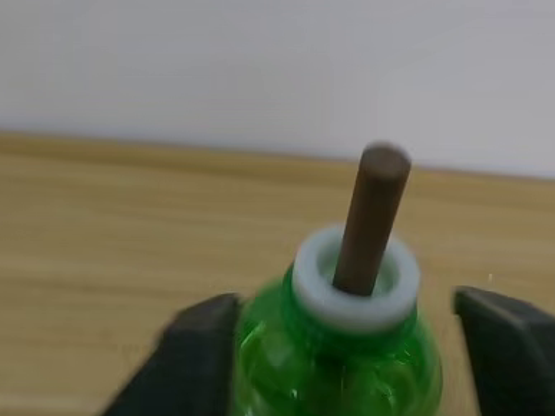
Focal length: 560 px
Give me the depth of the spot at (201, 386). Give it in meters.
Around 0.069 m.
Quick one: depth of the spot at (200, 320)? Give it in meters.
Depth: 0.078 m.
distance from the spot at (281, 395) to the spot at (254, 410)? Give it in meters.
Looks like 0.007 m.
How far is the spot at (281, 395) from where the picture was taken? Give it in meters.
Depth: 0.099 m.
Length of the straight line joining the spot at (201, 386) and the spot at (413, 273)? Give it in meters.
0.037 m or so.
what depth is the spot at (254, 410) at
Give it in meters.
Approximately 0.102 m.
